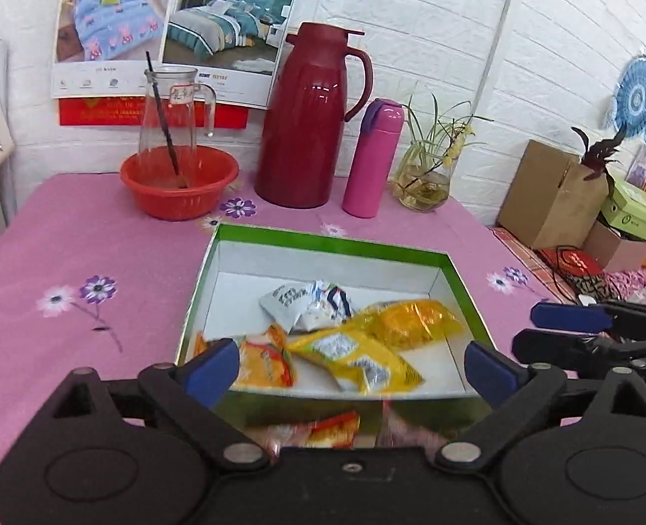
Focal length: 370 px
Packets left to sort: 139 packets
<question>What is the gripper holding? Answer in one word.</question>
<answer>Nothing</answer>
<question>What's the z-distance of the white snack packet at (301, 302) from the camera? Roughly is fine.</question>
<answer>approximately 36 centimetres</answer>
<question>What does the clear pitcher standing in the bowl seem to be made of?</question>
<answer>It seems to be made of clear glass.</answer>
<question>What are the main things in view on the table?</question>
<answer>Open box, packets, thermos jug, pink bottle, glass pitcher, red bowl, plant in glass vase, cardboard box</answer>
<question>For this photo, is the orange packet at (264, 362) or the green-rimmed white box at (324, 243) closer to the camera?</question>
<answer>the orange packet</answer>
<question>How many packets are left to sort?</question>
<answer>139 packets</answer>
